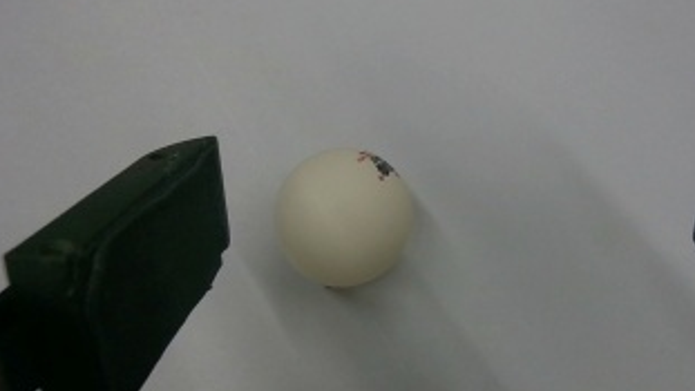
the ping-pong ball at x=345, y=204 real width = 0.037 m
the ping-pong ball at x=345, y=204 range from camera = 0.129 m
